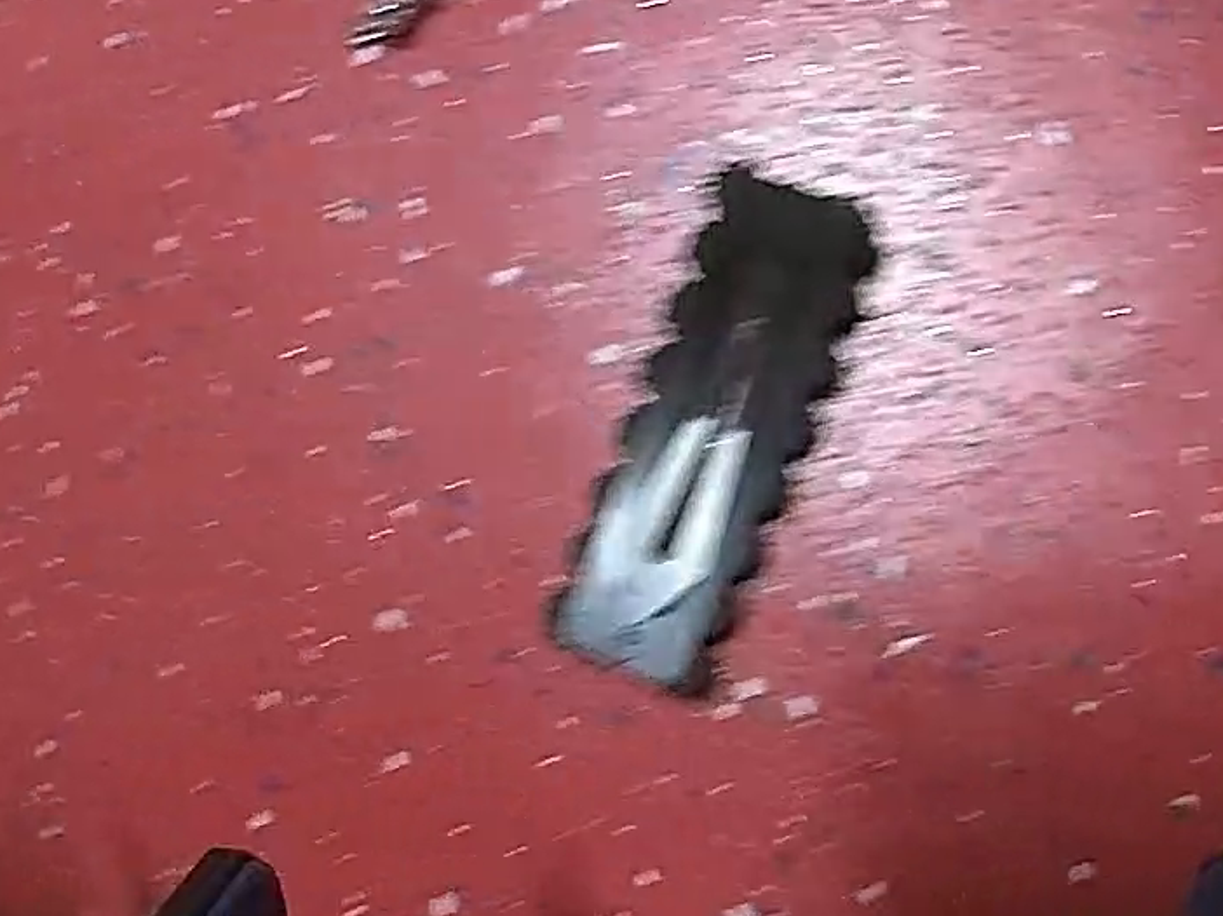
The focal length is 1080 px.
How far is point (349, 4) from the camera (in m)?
0.188
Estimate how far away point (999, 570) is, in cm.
15.5
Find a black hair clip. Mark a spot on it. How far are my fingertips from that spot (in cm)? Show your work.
Where the fingertips would meet: pixel (739, 849), depth ≈ 12.9 cm
Black hair clip: pixel (784, 258), depth ≈ 15.5 cm
Forward = object depth − fingertip depth = 15.5 − 12.9 = 2.6 cm
Right of the fingertips ≈ 0.7 cm
Down from the fingertips ≈ -8.0 cm
Distance = √(forward² + right² + down²) = √(2.6² + 0.7² + (-8.0)²) = 8.4 cm
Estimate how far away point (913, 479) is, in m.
0.159
